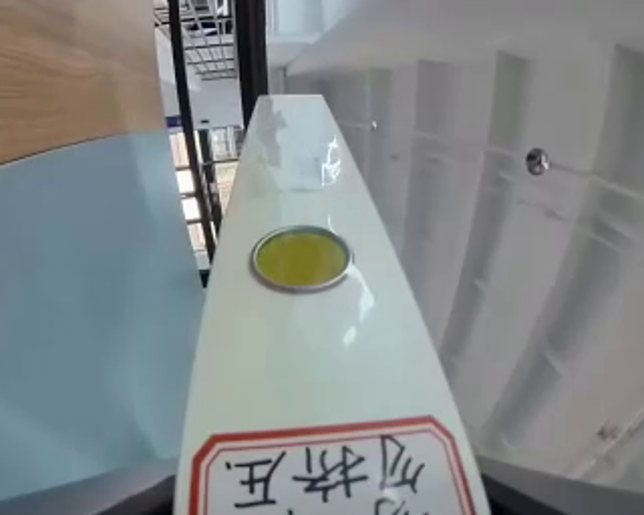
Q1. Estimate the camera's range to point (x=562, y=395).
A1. 2.47 metres

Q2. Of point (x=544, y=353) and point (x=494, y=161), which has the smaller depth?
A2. point (x=544, y=353)

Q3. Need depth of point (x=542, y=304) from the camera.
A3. 2.81 metres

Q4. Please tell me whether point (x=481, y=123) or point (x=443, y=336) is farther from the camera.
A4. point (x=443, y=336)

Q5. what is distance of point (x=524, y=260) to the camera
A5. 3.07 metres

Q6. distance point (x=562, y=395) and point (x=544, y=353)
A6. 0.50 metres

